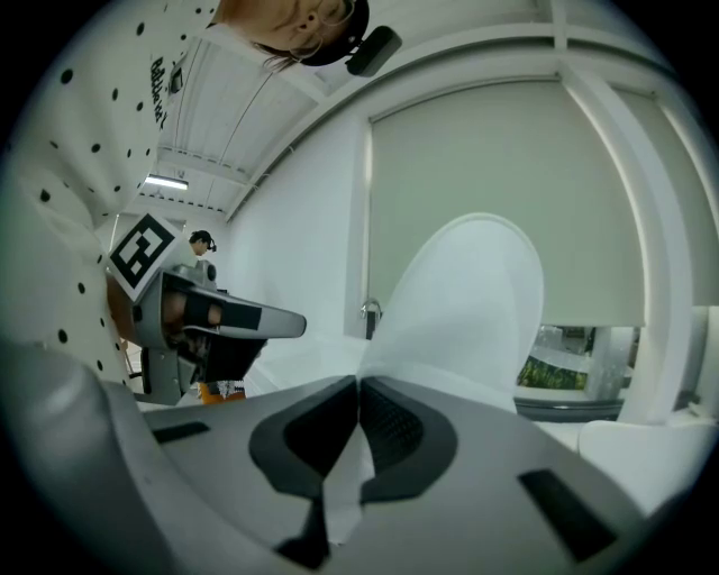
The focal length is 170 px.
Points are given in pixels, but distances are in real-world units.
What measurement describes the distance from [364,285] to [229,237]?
11.626 feet

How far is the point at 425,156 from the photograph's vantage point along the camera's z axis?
2.641 ft

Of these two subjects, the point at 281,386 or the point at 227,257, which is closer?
the point at 281,386

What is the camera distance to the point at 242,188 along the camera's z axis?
216.4cm

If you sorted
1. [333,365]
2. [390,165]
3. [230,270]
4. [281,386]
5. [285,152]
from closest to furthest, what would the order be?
[281,386], [333,365], [390,165], [285,152], [230,270]

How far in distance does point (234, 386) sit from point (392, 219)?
4.617ft

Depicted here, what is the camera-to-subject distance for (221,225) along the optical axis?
300.4 cm

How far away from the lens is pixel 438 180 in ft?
2.510

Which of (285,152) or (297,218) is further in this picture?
(285,152)

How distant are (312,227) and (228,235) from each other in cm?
330.4

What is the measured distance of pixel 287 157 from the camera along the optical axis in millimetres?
1573

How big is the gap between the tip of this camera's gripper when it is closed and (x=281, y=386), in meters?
0.403

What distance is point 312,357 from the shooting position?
0.756 meters

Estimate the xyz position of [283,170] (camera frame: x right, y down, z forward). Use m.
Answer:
(-0.859, -1.364, 1.574)

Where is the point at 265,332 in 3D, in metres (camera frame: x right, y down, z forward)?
(-0.082, 0.036, 0.134)

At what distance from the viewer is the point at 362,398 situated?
98 millimetres

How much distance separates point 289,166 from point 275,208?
0.483 metres

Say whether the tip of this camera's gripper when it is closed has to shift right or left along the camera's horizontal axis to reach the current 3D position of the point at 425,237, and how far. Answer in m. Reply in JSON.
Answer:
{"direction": "right", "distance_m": 0.342}

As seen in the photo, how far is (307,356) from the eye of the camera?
738mm

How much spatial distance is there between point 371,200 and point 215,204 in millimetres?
3756

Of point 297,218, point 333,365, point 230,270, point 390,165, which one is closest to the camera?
point 333,365

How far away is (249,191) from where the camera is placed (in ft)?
7.580

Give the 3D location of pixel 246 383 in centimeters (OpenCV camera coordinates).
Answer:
(-51.7, 42.2, 63.1)

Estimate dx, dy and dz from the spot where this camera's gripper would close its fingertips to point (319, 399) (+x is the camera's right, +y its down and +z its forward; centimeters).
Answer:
(-1.3, 0.0, -3.3)

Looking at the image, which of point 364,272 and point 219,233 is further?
point 219,233

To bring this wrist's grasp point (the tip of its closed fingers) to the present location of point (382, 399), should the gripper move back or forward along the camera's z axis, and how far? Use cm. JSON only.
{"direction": "back", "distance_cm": 2.6}

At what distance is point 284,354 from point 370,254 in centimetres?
72.0
